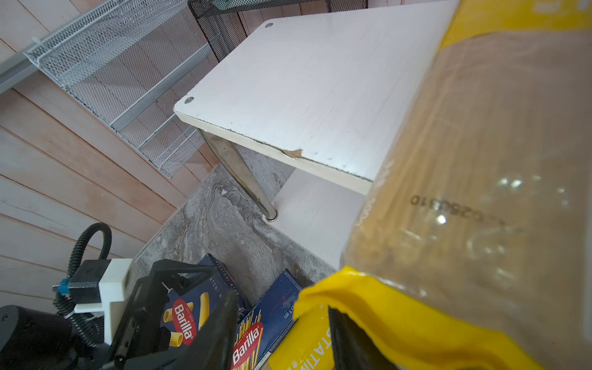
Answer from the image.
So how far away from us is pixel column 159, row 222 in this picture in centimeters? 70.0
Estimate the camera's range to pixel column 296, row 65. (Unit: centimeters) 20.8
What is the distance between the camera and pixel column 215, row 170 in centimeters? 70.5
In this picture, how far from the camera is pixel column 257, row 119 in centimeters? 17.9
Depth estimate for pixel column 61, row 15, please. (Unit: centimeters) 40.8
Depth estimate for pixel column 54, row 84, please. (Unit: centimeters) 43.1
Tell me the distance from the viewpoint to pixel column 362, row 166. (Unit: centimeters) 12.0
